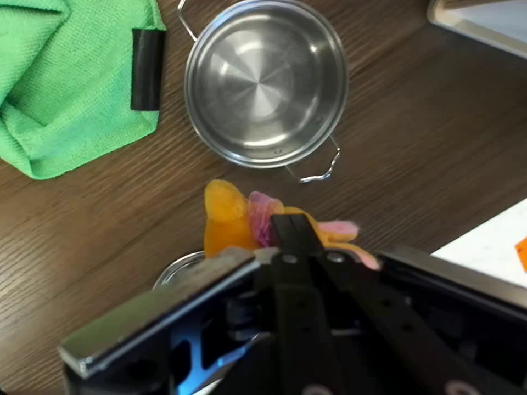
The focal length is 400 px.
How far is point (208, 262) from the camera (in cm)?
12.5
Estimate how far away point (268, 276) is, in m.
0.122
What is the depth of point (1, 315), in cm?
30.1
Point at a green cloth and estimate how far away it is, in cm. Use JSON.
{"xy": [17, 63], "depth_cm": 22.5}
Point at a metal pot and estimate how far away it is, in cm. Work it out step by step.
Location: (266, 73)
Opposite edges: (184, 91), (347, 91)
Size in the image = 347 - 184 = 163 px
Physical size ≈ 10.2 cm
Distance from the camera = focal length · physical size / size in the image = 400 · 10.2 / 163 = 25.0 cm
